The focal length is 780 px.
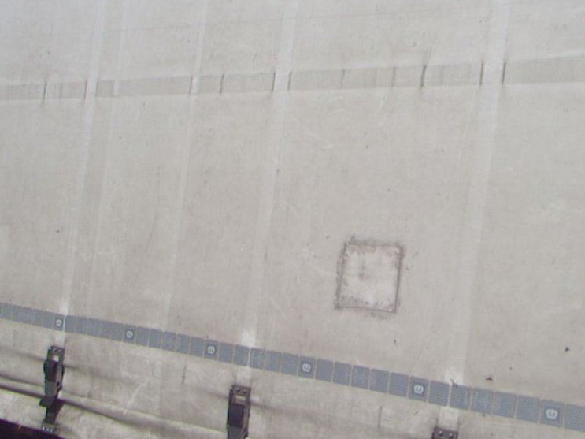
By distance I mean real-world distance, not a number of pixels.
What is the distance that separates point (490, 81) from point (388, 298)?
21.7 inches

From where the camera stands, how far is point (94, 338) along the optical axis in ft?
8.04

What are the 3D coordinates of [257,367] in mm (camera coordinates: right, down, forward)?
(-94, 383, 2052)

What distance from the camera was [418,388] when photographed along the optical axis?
1.99m

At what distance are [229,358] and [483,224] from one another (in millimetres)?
757

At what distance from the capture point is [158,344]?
2.22 m

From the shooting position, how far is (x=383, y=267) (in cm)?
196

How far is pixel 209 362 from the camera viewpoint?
2.20 meters

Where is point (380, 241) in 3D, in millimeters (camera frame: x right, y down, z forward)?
(227, 57, 1976)

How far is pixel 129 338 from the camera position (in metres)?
2.34

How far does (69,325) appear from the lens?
9.34 feet

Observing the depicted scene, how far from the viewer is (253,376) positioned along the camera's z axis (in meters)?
2.20

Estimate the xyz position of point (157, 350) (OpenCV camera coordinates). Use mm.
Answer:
(-394, 374, 2287)

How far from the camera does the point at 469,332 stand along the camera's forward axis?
176cm
